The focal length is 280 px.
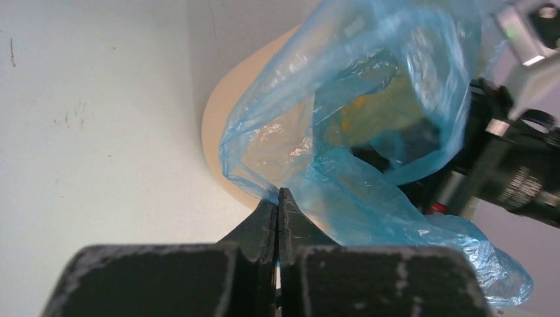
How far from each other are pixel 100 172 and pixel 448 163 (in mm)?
335

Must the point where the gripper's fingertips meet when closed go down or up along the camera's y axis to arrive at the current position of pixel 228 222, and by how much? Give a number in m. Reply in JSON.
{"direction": "down", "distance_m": 0.070}

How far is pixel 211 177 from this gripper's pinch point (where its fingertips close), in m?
0.25

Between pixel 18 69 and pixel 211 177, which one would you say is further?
pixel 211 177

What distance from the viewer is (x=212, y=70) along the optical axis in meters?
0.37

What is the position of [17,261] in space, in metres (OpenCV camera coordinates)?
(-0.259, 0.100, 0.276)

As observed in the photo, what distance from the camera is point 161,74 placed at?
0.34 metres

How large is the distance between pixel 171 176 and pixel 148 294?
343 millimetres

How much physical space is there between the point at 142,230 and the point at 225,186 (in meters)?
0.11

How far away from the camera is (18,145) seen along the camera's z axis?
0.27 metres

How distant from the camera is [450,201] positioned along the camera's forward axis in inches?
7.96

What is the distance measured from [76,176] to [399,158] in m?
0.32

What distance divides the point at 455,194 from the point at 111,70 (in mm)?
350

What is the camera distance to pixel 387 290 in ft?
0.10

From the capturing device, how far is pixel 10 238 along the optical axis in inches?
10.70

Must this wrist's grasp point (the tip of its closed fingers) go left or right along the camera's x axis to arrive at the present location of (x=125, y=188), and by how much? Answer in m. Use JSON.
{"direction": "left", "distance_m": 0.178}

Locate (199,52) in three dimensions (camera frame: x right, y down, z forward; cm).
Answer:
(-10.4, -13.6, 35.9)

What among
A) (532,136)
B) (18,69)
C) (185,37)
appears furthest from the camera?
(185,37)

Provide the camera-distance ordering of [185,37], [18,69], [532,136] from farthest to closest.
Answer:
1. [185,37]
2. [18,69]
3. [532,136]

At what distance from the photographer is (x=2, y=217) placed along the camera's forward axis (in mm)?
268

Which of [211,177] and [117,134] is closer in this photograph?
[117,134]

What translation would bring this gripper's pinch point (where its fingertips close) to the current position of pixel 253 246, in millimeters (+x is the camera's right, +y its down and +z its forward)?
(-6, 5, -75)

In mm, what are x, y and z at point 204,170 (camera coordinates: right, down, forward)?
(-101, 15, 373)

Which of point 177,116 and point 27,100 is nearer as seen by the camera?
point 27,100

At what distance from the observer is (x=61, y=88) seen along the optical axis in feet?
0.94

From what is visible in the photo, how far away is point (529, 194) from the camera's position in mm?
183
